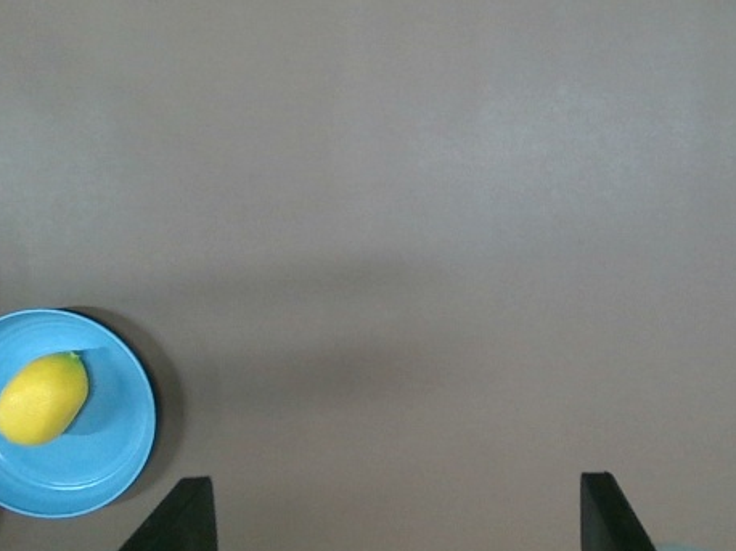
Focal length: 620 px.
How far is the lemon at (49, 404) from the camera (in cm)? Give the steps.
Real size: about 6.3 cm
Edge pixels: (16, 374), (71, 423)
Size in pixels = sqrt((71 - 16)^2 + (423 - 374)^2) = 74 px
Depth = focal length * real size / size in pixels = 620 * 6.3 / 74 = 52.8 cm
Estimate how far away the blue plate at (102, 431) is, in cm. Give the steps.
Real size: about 20.0 cm
Edge pixels: (48, 309), (48, 518)
Size in pixels = 518 - 309 = 209 px
Depth = focal length * real size / size in pixels = 620 * 20.0 / 209 = 59.3 cm
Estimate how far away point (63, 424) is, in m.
0.548
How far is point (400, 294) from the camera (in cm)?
57.5
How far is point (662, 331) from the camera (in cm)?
57.6
